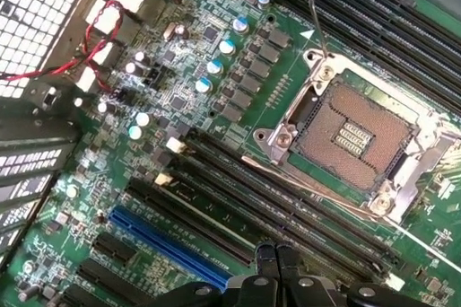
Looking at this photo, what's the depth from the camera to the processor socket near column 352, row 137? 21.1 centimeters
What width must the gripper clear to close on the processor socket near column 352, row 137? 5.8 centimeters
